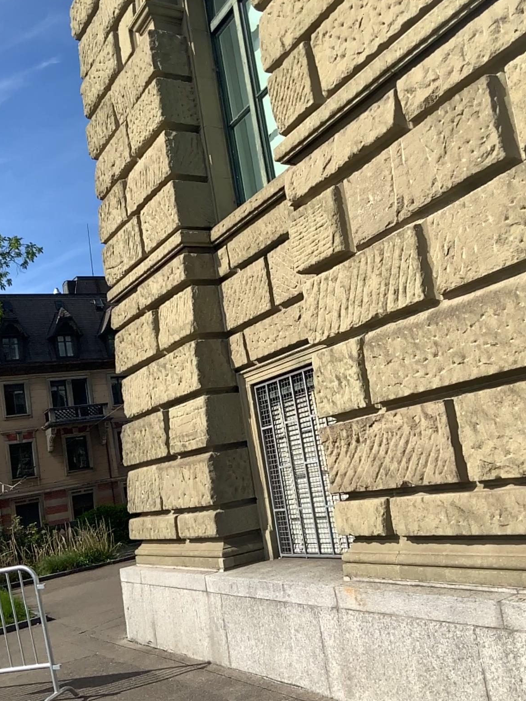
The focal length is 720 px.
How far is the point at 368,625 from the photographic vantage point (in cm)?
420

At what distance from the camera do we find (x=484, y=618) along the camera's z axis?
11.5 feet

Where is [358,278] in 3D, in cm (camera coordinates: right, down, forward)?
(59, -44, 448)

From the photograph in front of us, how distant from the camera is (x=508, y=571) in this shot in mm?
3551

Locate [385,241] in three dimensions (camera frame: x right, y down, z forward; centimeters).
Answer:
(72, -64, 425)

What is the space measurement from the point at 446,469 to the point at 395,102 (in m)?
2.08

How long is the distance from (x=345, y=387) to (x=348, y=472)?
534 mm

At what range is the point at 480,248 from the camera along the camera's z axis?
3645 millimetres

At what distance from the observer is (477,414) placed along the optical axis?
12.1ft

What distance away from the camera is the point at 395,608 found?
4.03 metres

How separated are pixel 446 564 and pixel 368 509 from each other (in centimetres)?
65

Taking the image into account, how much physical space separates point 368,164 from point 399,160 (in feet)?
0.93

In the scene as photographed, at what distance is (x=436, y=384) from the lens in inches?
154

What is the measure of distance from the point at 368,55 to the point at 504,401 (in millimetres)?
2215

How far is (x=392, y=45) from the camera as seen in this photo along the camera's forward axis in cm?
412

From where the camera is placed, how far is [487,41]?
11.7 feet

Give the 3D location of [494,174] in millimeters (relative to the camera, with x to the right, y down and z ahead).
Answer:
(1145, -873, 3573)
